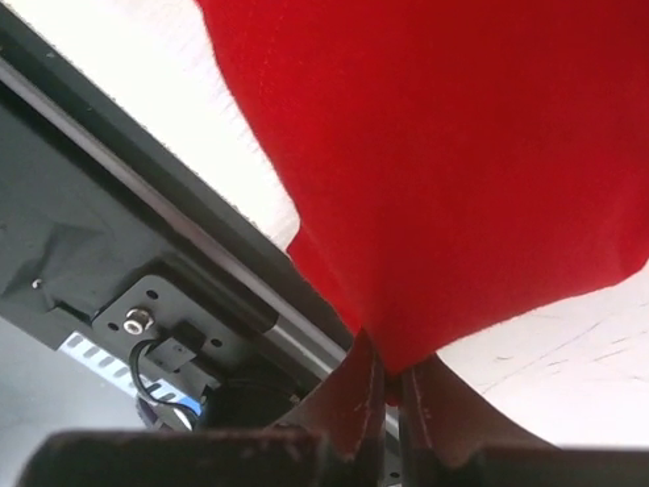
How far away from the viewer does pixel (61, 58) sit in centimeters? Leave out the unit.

19.5

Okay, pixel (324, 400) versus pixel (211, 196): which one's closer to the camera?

pixel (324, 400)

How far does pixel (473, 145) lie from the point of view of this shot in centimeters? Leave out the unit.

17.6

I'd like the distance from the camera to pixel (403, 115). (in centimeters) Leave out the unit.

17.1

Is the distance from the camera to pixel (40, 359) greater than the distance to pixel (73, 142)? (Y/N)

Y

